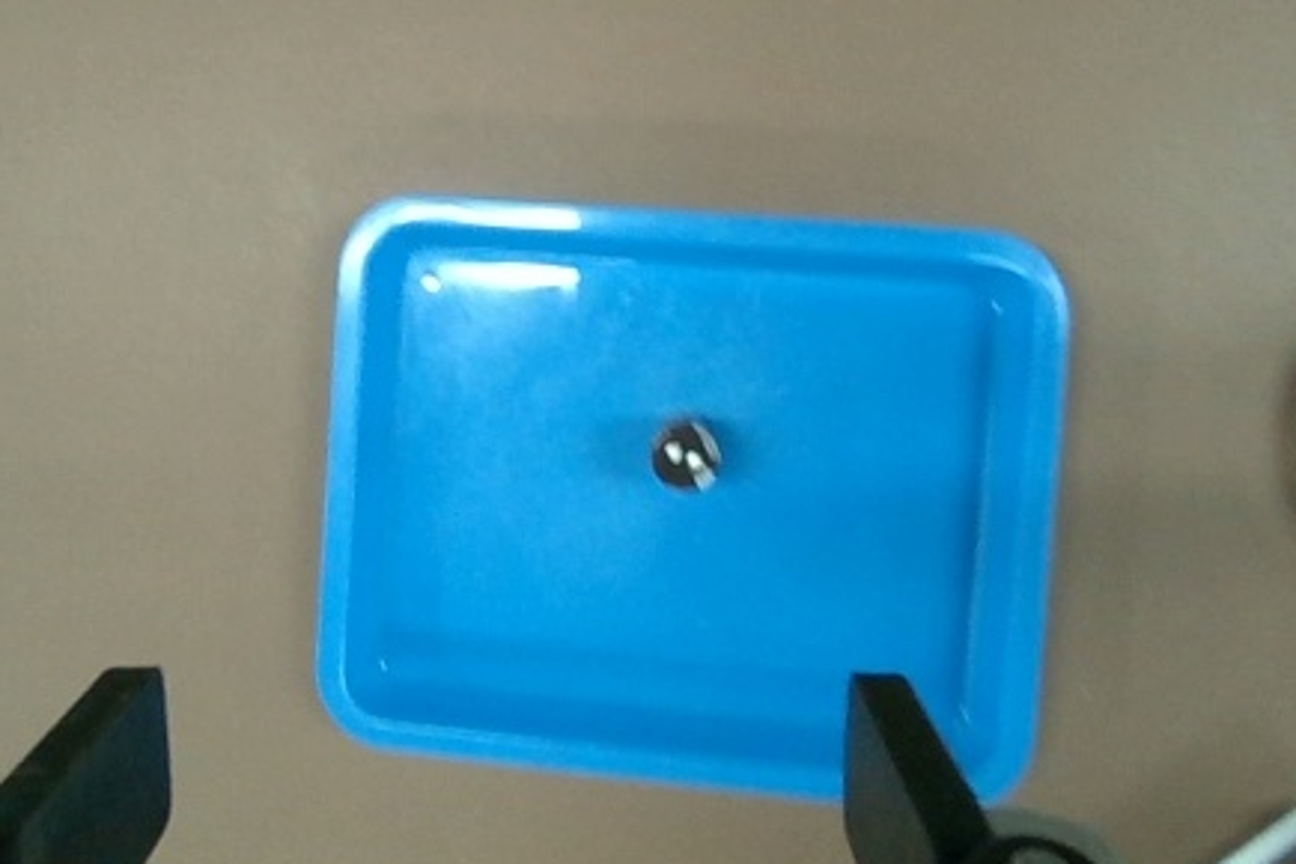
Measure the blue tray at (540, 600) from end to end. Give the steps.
Actual size ≈ 33.5 cm
Opposite edges: (329, 479), (1049, 523)
Size in pixels = √((1049 - 329)² + (523 - 479)²) = 721 px
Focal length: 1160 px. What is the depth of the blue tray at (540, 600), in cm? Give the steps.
Depth = focal length × actual size / size in pixels = 1160 × 33.5 / 721 = 53.9 cm
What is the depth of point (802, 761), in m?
0.540
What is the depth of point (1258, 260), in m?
0.533
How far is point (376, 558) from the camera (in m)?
0.572
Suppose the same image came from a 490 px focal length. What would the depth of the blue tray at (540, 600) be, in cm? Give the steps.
Depth = focal length × actual size / size in pixels = 490 × 33.5 / 721 = 22.8 cm
